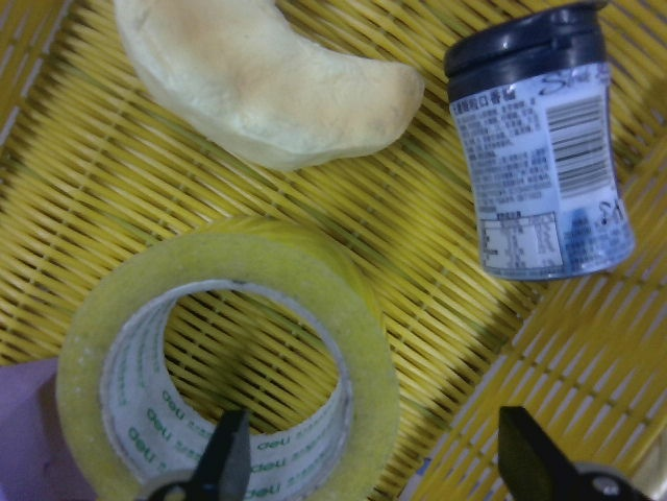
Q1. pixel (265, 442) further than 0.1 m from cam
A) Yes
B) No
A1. A

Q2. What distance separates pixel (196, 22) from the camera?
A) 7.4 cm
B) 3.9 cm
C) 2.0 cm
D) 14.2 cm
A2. D

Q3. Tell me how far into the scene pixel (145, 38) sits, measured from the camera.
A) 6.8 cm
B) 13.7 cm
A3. B

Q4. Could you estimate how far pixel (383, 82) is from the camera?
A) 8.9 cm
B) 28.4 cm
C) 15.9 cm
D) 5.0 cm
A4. C

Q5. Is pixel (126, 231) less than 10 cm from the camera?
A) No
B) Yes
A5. A

